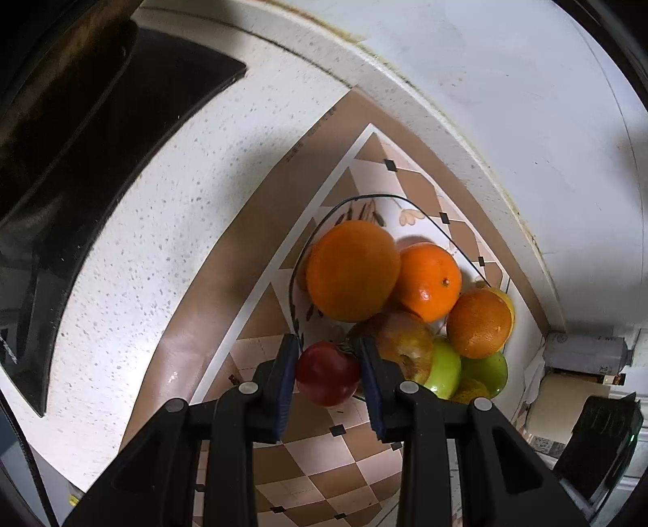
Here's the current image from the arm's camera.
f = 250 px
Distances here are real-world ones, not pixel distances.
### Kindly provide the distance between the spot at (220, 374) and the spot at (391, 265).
14.1 centimeters

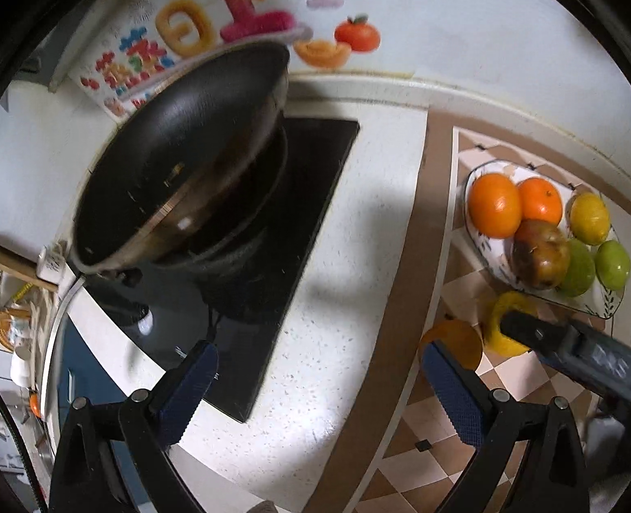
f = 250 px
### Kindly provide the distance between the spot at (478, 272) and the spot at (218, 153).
25.0 centimeters

